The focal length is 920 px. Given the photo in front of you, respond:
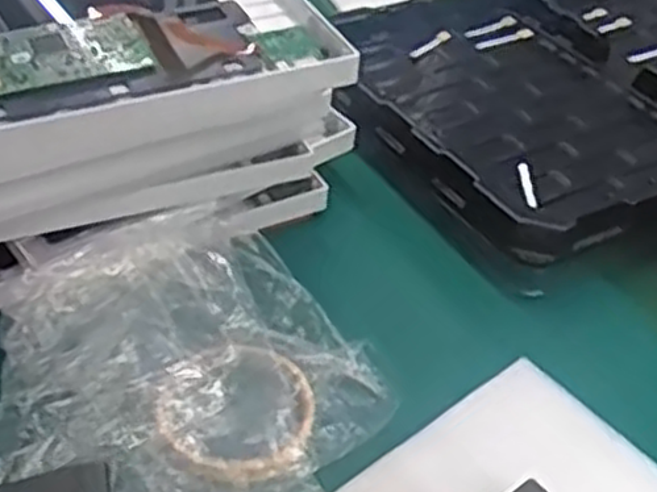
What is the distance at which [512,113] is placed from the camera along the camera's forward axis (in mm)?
713

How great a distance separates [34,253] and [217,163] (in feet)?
0.439

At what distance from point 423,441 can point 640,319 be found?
18.3 centimetres

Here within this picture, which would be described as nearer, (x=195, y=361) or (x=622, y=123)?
(x=195, y=361)

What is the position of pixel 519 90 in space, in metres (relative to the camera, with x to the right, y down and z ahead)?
(0.153, -0.126, 0.743)

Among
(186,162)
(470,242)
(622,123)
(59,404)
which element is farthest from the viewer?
(622,123)

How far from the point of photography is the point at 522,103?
0.726 meters

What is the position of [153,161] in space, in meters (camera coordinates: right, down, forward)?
(-0.104, -0.051, 0.541)

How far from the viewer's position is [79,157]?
19.90 inches

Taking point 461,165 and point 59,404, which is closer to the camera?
point 59,404

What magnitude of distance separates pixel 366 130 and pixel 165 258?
19.4cm

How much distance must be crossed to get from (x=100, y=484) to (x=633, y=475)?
0.951 feet

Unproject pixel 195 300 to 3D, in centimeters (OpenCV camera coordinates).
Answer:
(-8.1, 3.3, 55.7)

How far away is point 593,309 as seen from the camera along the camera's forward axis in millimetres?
601

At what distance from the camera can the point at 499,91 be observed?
29.14 inches

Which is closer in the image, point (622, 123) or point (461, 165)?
point (461, 165)

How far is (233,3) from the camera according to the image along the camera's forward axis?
0.597 meters

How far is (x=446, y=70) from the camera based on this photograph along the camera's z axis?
2.519 ft

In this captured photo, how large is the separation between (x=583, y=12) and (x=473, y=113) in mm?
215

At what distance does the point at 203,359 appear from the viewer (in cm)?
52.2

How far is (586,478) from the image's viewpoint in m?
0.494

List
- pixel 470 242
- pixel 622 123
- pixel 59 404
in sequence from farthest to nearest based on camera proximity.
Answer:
pixel 622 123 > pixel 470 242 > pixel 59 404

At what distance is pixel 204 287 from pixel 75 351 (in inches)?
3.50
